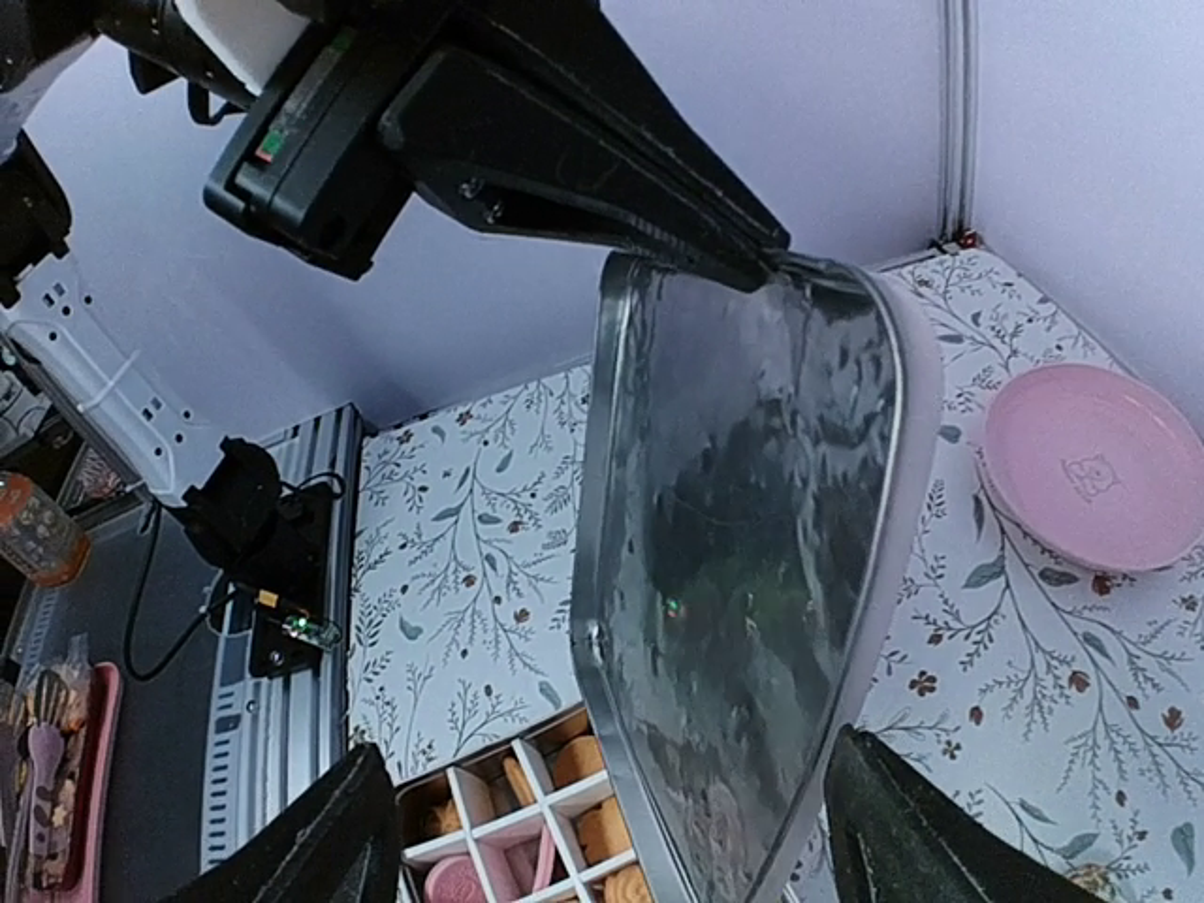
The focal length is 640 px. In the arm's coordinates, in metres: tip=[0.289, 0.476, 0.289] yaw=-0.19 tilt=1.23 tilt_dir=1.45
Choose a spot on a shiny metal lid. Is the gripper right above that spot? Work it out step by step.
Shiny metal lid: pixel (762, 424)
Going straight down, the gripper lands at: (726, 896)
Error right in the image ≈ 0.036 m
Error up in the image ≈ 0.069 m
Image right, in the arm's axes = (cos(yaw), sin(yaw)) = (cos(-0.19), sin(-0.19)) = (0.982, -0.189)
Image up, in the arm's axes = (-sin(yaw), cos(yaw)) = (0.189, 0.982)
Move = error right × image right + error up × image up = 0.036 × (0.982, -0.189) + 0.069 × (0.189, 0.982) = (0.048, 0.061) m
New position = tip + move = (0.289, 0.476) + (0.048, 0.061) = (0.337, 0.537) m
Length of the move = √(0.048² + 0.061²) = 0.078 m
Lined up (within 0.02 m)? 0.078 ≥ 0.02, so no
